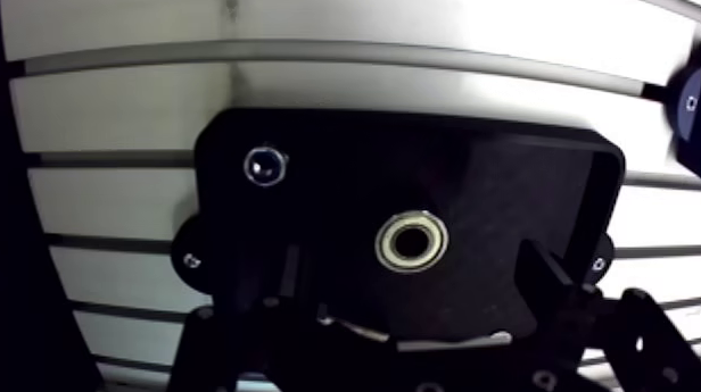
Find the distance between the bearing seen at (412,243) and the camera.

7.9 inches

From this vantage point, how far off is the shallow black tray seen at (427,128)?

7.1 inches

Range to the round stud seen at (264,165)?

7.0 inches

